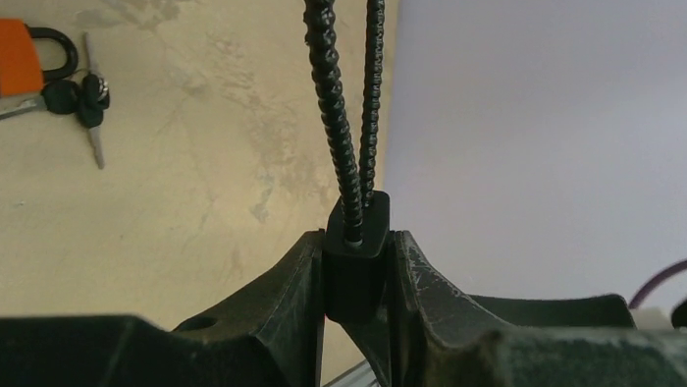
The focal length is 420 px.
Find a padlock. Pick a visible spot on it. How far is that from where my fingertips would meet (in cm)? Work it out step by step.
Where the fingertips would meet: at (360, 239), depth ~ 14.8 cm
Padlock: at (2, 73), depth ~ 23.2 cm
Forward = object depth - fingertip depth = 23.2 - 14.8 = 8.4 cm
Right of the fingertips ~ -20.4 cm
Down from the fingertips ~ -7.8 cm
Distance = sqrt(forward**2 + right**2 + down**2) = sqrt(8.4**2 + (-20.4)**2 + (-7.8)**2) = 23.4 cm
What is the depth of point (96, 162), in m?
0.303
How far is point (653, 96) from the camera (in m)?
0.684
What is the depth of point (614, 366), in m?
0.031
